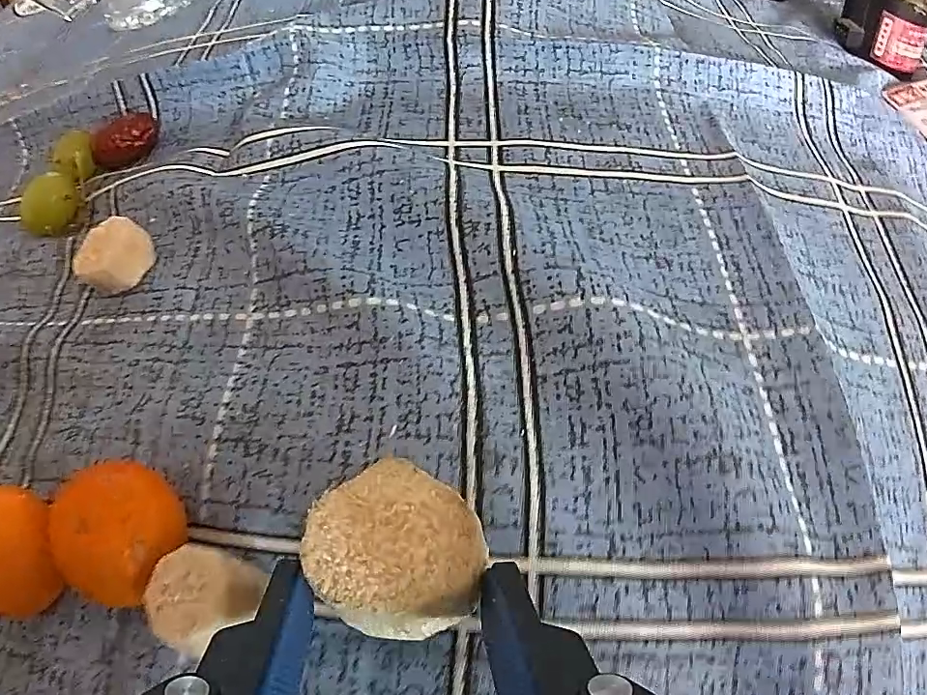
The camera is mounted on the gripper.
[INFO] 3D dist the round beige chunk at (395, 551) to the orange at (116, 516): 3 in
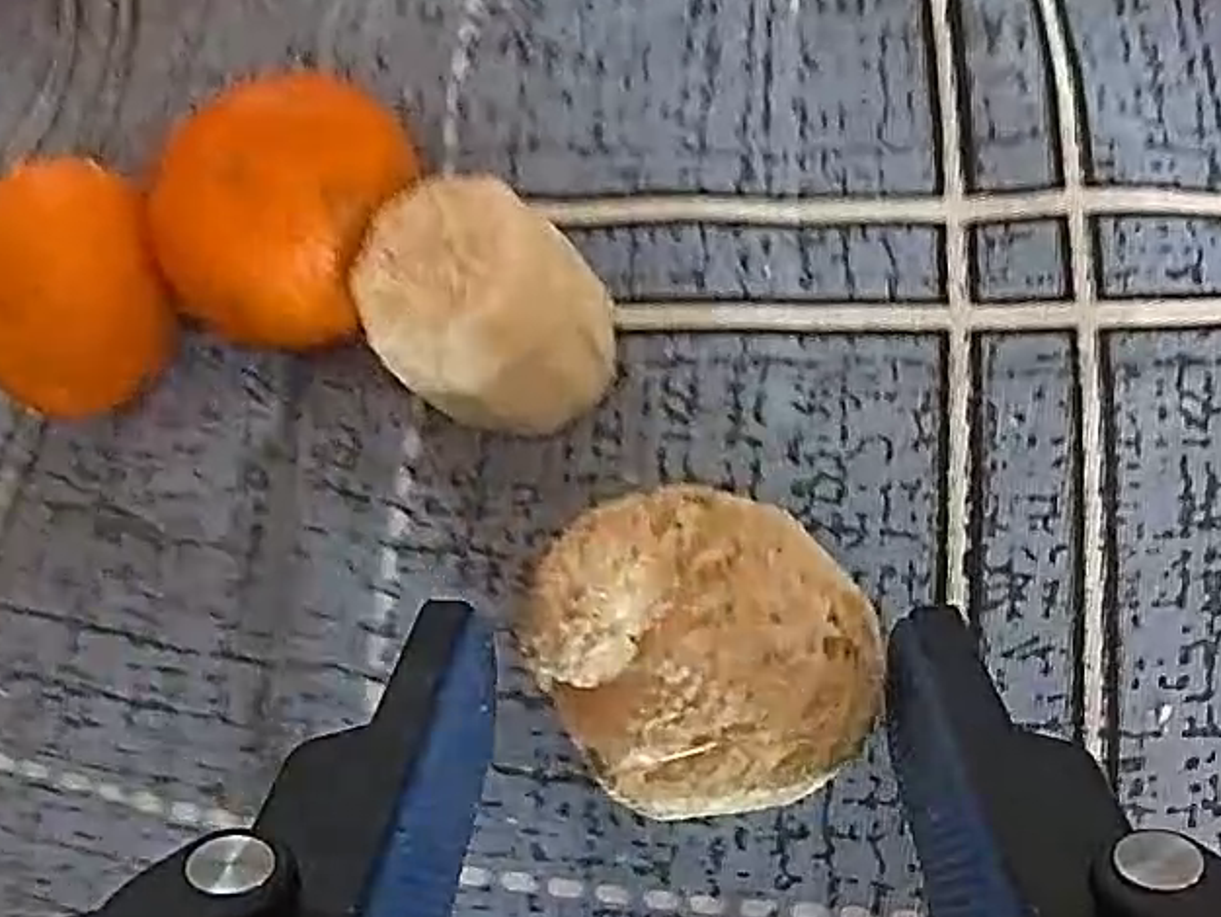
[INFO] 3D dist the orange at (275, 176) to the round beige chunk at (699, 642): 3 in
